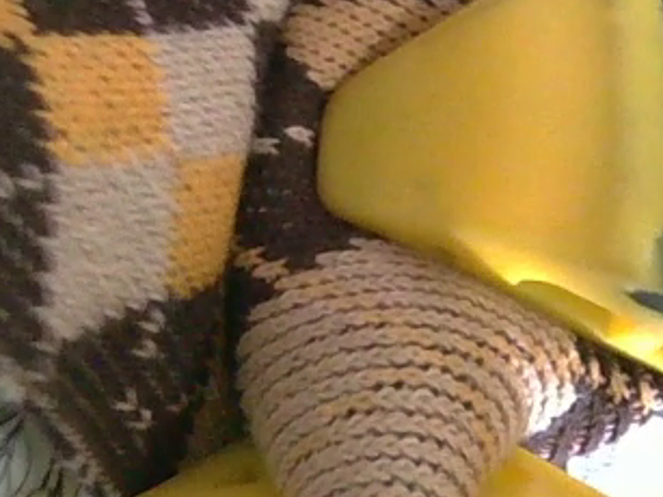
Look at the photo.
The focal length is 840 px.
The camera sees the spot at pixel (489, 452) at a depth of 7.1cm.
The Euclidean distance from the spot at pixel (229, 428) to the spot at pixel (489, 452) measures 2.7cm.
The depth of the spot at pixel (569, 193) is 6.3cm.
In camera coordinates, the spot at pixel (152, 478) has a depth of 8.0cm.
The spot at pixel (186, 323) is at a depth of 7.6cm.
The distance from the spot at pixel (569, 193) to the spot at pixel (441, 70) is 1.8cm.
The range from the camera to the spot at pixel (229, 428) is 8.5cm.
